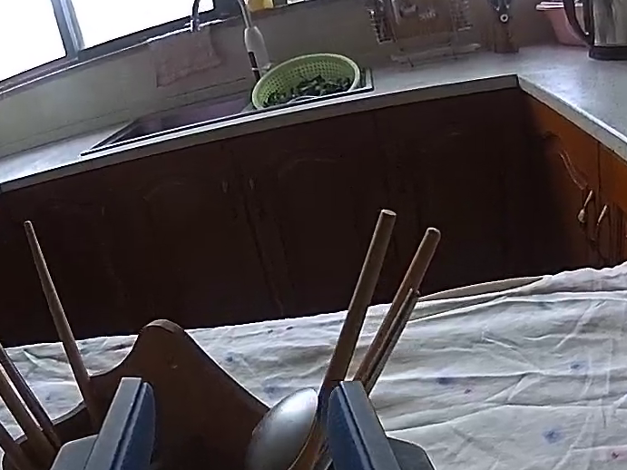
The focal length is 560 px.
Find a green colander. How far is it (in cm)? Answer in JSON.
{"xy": [331, 66], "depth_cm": 150.7}
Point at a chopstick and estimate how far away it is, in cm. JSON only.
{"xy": [44, 275], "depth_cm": 27.9}
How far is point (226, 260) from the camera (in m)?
1.490
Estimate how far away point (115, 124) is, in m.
1.957
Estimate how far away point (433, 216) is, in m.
1.298
